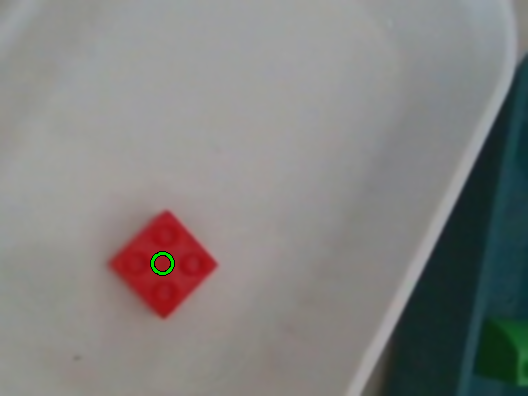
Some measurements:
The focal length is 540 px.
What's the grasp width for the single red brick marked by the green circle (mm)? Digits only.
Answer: 33
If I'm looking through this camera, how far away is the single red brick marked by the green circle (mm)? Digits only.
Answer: 219
